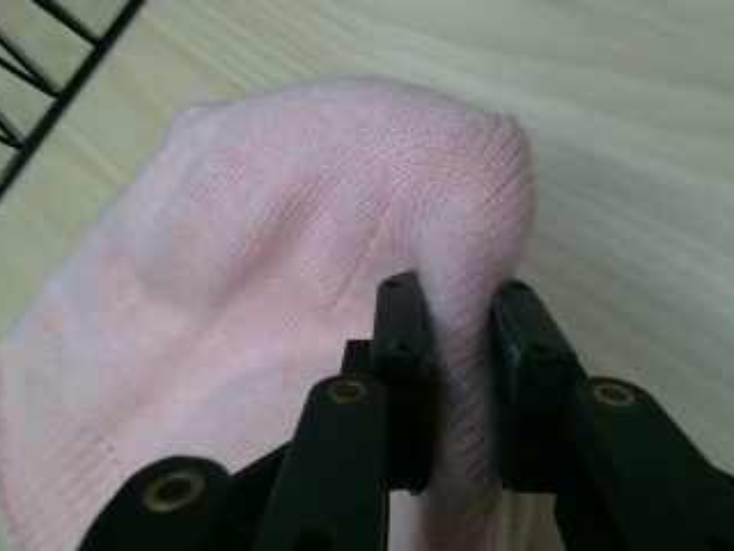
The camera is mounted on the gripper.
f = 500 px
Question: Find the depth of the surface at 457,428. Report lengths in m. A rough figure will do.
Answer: 0.08

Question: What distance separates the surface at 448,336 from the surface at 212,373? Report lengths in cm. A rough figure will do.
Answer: 11

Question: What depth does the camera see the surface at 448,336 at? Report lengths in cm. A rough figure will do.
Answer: 9

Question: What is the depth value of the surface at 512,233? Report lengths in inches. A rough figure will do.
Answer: 4

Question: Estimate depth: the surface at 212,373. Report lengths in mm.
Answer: 168

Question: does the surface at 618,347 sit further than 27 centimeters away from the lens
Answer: nope

